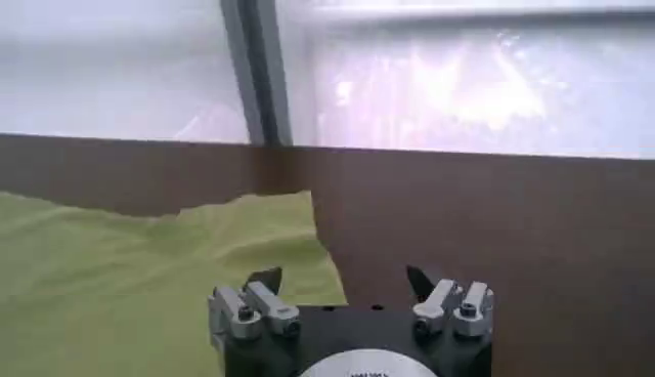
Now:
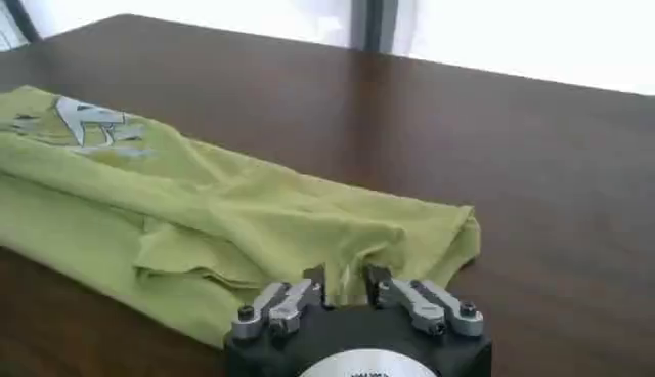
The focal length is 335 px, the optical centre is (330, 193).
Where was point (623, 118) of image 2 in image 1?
[588, 209]
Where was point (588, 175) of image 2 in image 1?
[585, 350]
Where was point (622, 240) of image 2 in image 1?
out of view
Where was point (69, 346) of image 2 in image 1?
out of view
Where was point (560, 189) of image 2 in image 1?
out of view
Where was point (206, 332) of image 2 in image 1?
out of view
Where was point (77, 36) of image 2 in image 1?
out of view
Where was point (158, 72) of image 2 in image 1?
out of view
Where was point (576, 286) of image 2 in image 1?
out of view
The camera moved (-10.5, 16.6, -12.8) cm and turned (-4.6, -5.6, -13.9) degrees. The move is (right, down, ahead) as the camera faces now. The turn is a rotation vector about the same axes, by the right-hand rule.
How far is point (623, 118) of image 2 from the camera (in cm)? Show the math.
Same point in image 1: (588, 209)
Lens distortion: small
With the camera's turn undone = (588, 209) rotated by (4.6, 5.6, 13.9) degrees = (632, 253)
Disparity in y = 253 - 118 = 135 px
Pixels from centre = 253 - 193 = 60 px
Depth = (focal length * move down - pixels from centre * move ahead) / disparity = (335 * 16.6 - 60 * (-12.8)) / 135 = (5561 - (-768)) / 135 = 6329 / 135 = 46.9 cm
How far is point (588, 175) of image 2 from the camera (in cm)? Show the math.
Same point in image 1: (585, 350)
Lens distortion: small
With the camera's turn undone = (585, 350) rotated by (4.6, 5.6, 13.9) degrees = (583, 391)
Disparity in y = 391 - 175 = 216 px
Pixels from centre = 391 - 193 = 198 px
Depth = (focal length * move down - pixels from centre * move ahead) / disparity = (335 * 16.6 - 198 * (-12.8)) / 216 = (5561 - (-2534.4)) / 216 = 8095.4 / 216 = 37.5 cm
